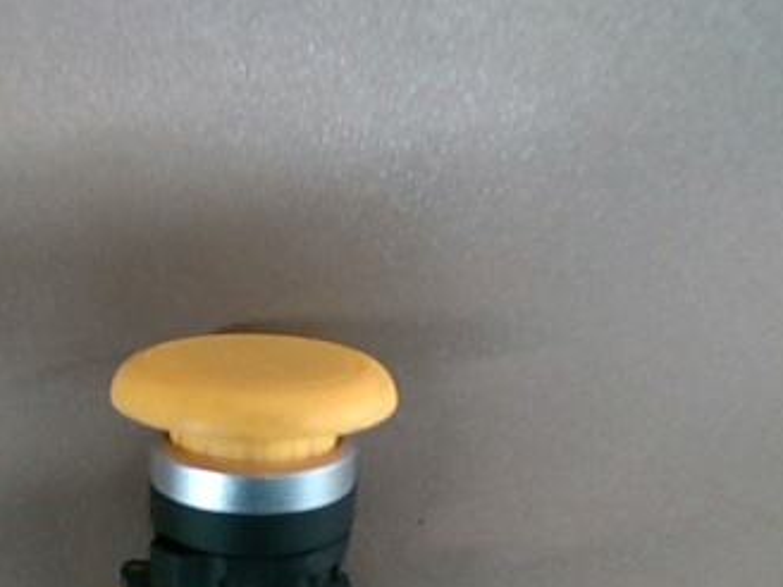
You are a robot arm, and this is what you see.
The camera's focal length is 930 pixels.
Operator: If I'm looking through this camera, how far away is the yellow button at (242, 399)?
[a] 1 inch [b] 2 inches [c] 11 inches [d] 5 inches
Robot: d
